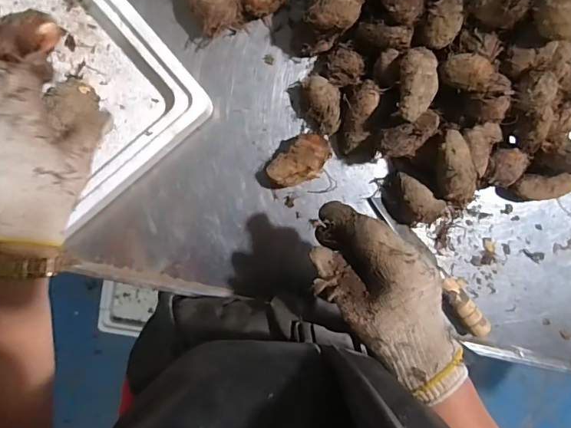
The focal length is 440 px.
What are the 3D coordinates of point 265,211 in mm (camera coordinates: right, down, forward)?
(-22, -3, 501)

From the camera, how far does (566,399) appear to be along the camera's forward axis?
1.35m

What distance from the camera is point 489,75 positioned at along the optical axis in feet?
1.23

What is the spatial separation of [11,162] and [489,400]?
1.45m

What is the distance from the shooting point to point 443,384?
1.078ft

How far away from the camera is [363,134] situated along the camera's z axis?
457mm

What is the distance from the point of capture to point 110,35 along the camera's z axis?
45.3cm

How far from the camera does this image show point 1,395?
33.5cm

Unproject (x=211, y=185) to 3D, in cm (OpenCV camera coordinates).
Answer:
(-8.2, -3.3, 49.6)

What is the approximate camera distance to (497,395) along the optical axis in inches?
53.74

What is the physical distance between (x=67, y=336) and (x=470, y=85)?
1.28 metres

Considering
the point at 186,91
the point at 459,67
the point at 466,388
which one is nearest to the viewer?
the point at 466,388

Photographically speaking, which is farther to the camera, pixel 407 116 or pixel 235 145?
pixel 235 145

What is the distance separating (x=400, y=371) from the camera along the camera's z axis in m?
0.33

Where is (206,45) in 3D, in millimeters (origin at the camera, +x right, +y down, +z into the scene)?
(-86, -184, 480)

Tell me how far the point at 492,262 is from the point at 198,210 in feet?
1.16

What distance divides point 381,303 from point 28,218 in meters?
0.28

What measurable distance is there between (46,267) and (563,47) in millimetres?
502

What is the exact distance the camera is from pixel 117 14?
0.43m

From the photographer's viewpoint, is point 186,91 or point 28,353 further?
point 186,91

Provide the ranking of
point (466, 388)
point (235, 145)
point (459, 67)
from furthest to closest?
1. point (235, 145)
2. point (459, 67)
3. point (466, 388)

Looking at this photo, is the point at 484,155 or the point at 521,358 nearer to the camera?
the point at 484,155

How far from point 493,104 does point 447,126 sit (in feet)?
0.18
